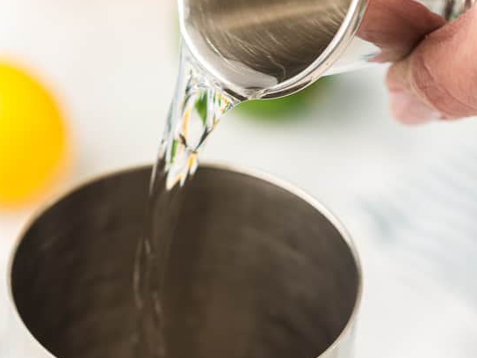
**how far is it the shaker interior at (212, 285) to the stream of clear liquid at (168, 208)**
4.4cm

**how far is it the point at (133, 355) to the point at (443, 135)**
23.7cm

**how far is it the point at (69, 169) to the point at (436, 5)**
25.5cm

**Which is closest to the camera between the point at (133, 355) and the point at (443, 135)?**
the point at (133, 355)

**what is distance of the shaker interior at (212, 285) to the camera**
49.8cm

